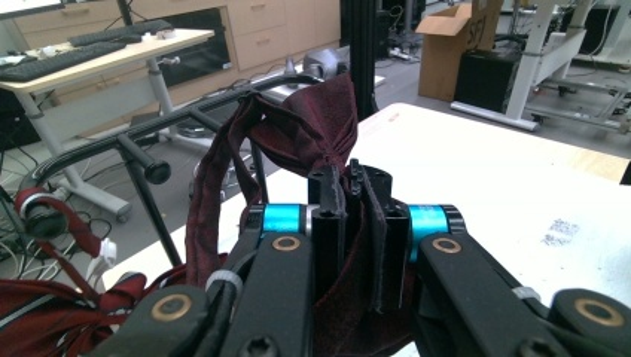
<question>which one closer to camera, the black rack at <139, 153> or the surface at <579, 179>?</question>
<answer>Going with the black rack at <139, 153>.</answer>
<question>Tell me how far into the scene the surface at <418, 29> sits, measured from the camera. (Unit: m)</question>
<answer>I'd estimate 1.96 m.</answer>
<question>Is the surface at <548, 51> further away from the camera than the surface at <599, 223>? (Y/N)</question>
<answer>Y</answer>
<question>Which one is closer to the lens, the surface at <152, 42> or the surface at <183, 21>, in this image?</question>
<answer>The surface at <152, 42> is nearer the lens.</answer>
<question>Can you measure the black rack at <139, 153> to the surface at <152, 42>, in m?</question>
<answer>~1.45 m</answer>
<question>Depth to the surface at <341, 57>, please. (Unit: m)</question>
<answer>2.47 m or so.</answer>
